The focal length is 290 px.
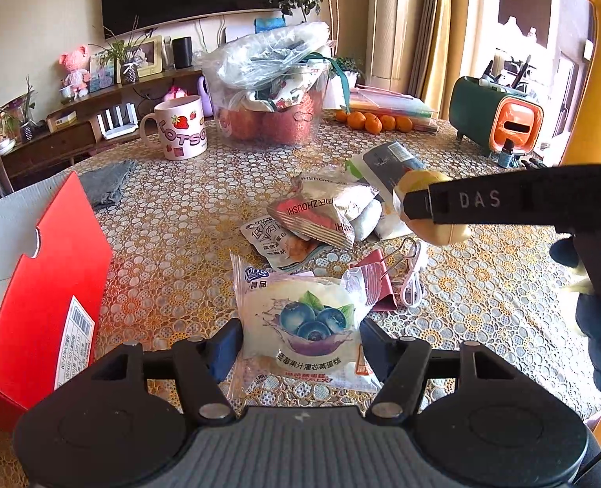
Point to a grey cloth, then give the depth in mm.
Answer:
(108, 182), 386 mm

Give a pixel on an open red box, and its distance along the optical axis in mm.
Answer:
(49, 291), 149 mm

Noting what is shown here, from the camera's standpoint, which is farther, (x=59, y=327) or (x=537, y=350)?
(x=537, y=350)

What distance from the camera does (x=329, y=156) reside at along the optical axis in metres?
0.447

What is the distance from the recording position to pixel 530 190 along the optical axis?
7.2 centimetres

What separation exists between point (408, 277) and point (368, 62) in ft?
5.888

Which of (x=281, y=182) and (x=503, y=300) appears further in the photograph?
(x=281, y=182)

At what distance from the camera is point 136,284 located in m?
0.250

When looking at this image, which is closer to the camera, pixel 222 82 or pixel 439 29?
pixel 222 82

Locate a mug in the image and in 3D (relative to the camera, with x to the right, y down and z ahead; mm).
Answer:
(182, 128), at (-185, -183, 412)

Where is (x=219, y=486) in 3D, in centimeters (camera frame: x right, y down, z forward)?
(-1.4, 4.2, 3.7)

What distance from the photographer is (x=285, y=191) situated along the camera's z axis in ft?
1.208

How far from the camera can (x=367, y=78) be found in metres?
1.624

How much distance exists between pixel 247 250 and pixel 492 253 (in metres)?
0.272

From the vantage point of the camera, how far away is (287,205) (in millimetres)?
271

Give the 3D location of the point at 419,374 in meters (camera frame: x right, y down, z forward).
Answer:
(0.034, 0.037, 0.073)

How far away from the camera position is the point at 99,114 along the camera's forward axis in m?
1.408

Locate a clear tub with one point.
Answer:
(268, 106)

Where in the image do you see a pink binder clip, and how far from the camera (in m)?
[386,276], 0.225 m

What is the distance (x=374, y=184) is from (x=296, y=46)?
29.0 centimetres

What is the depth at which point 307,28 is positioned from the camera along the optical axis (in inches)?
15.81

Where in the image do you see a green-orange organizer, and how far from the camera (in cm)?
(497,113), 41.9 cm
